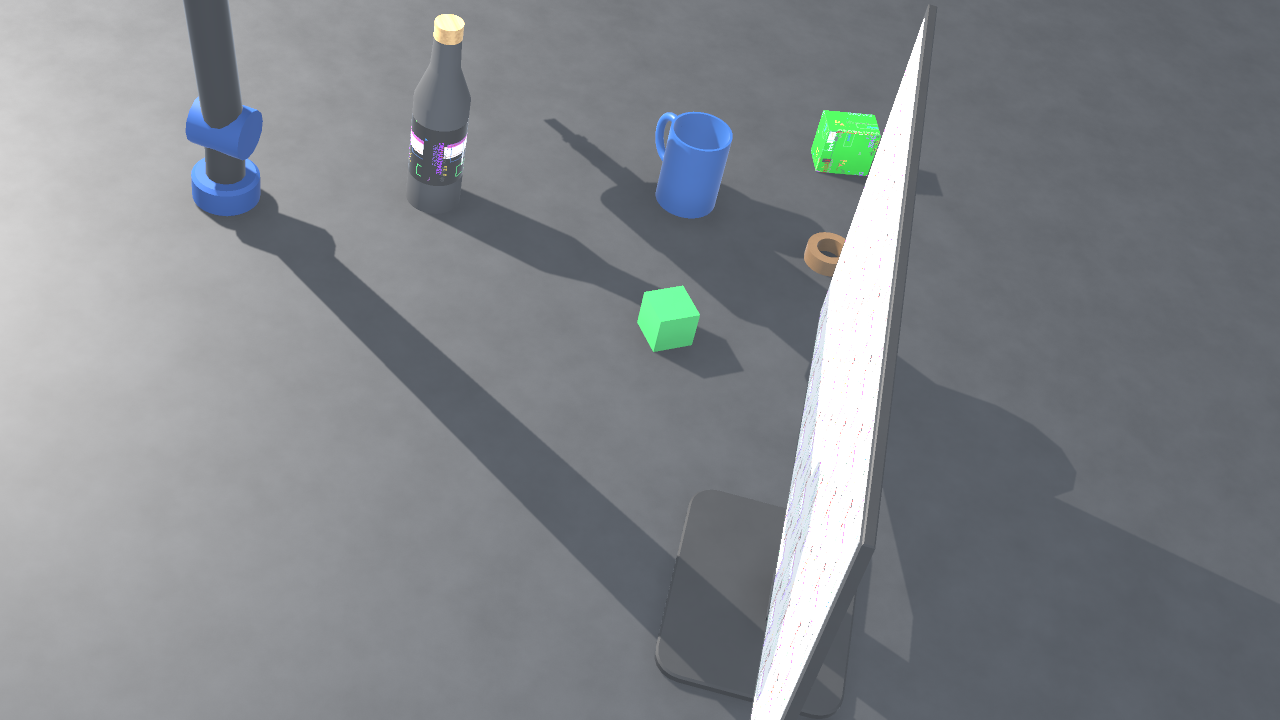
the bottle @ (439, 124)–the spot at (671, 307) distance: 1 foot
viewer distance to the spot at (449, 204): 6 feet
the mug @ (691, 162) z-depth: 6 feet
nearer of the spot at (1084, 385) and the spot at (1115, 94): the spot at (1084, 385)
range to the bottle @ (439, 124): 5 feet
camera range to the spot at (671, 307): 5 feet
the cube @ (668, 318) depth value: 5 feet
the spot at (814, 364) vs the spot at (808, 271) closest: the spot at (814, 364)
